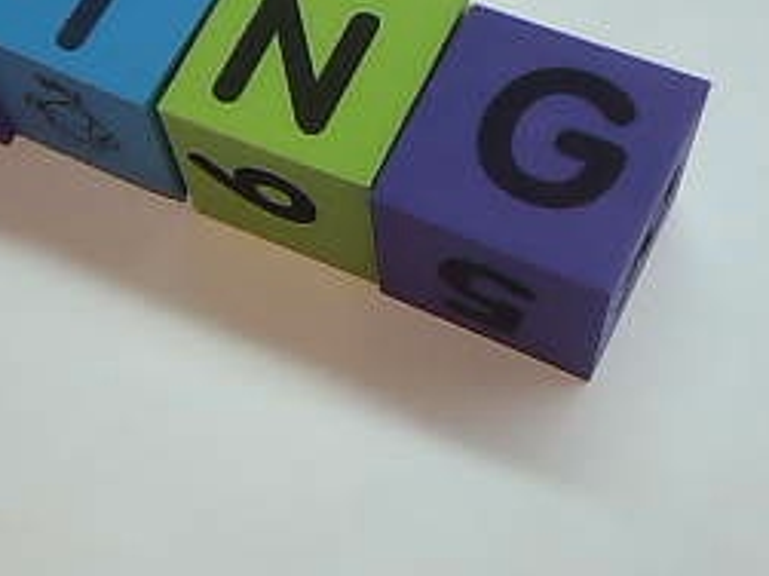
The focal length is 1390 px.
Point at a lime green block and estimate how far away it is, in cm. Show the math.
Pixel: (301, 78)
Edge pixels: (185, 57), (400, 128)
Apparent size = sqrt((400 - 185)^2 + (128 - 57)^2) = 226 px
Actual size: about 4.9 cm
Distance = focal length * actual size / apparent size = 1390 * 4.9 / 226 = 30.1 cm
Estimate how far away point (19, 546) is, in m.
0.31
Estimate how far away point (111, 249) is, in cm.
33.8
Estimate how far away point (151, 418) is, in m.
0.32
